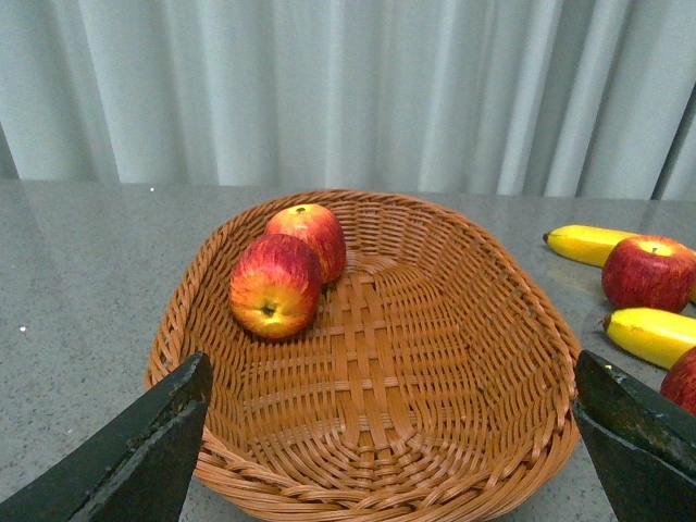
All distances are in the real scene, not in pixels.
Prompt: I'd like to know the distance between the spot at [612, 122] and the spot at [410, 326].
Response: 50.5 cm

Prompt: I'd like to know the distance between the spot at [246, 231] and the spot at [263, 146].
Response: 30.9 cm

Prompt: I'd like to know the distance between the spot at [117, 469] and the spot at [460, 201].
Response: 61.0 cm

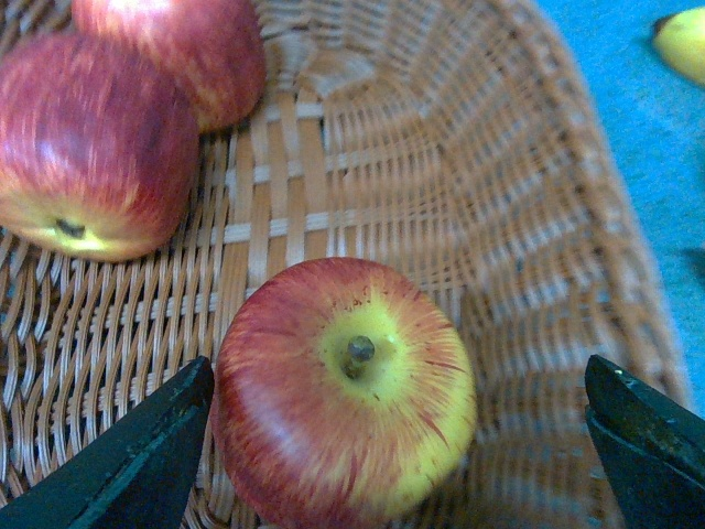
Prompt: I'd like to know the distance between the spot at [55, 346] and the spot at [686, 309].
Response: 27.0 cm

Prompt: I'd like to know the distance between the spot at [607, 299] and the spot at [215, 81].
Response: 16.2 cm

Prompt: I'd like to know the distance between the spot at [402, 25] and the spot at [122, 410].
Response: 21.4 cm

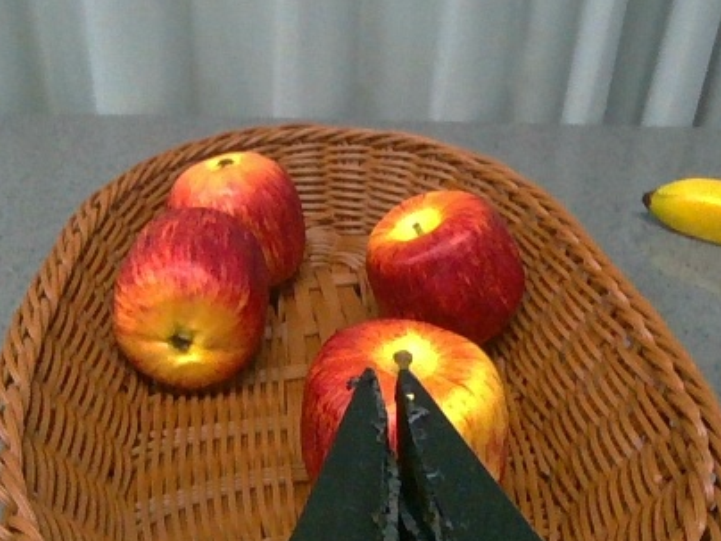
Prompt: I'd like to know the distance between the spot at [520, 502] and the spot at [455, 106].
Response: 44.2 cm

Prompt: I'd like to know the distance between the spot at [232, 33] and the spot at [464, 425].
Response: 50.1 cm

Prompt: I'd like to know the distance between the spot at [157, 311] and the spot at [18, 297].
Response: 14.9 cm

